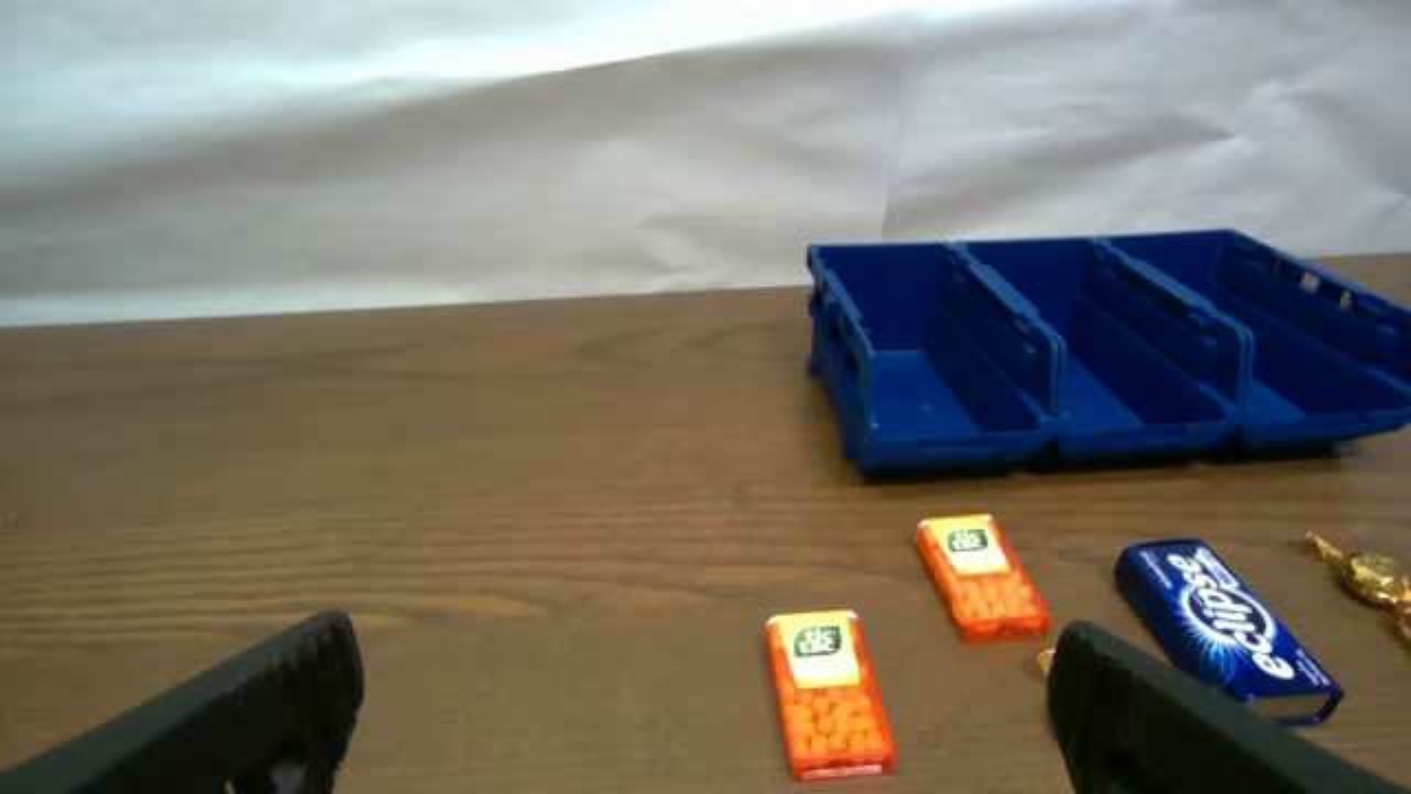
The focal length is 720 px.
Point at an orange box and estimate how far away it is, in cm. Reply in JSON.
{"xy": [830, 704], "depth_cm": 26.4}
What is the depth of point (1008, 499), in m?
0.379
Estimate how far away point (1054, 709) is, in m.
0.092
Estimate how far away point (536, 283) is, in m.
0.607
